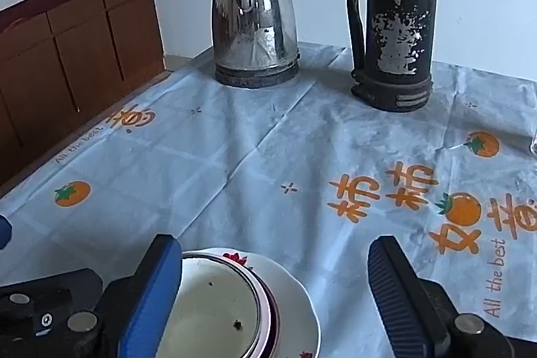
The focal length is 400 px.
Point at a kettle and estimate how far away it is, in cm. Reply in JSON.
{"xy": [255, 25], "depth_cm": 68.4}
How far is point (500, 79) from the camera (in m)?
0.701
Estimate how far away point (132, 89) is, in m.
2.572
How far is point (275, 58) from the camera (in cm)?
71.8
